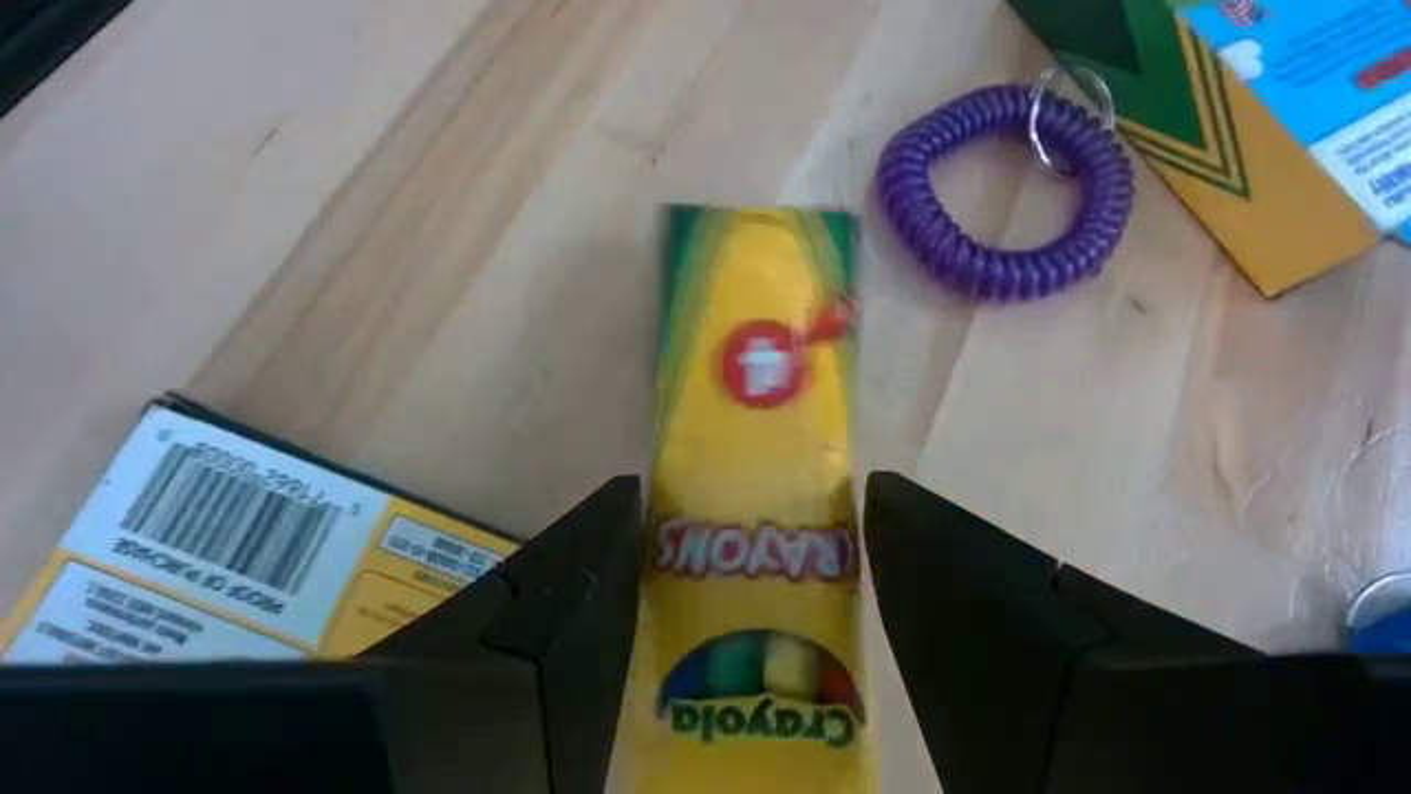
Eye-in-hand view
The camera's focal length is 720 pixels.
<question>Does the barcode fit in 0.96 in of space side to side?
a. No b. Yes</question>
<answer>b. Yes</answer>
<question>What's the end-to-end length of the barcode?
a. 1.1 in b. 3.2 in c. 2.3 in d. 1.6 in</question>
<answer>a. 1.1 in</answer>
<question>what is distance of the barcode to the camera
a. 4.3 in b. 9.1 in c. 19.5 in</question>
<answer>a. 4.3 in</answer>
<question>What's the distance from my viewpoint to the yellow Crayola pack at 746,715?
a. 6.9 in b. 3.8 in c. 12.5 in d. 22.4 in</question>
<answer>b. 3.8 in</answer>
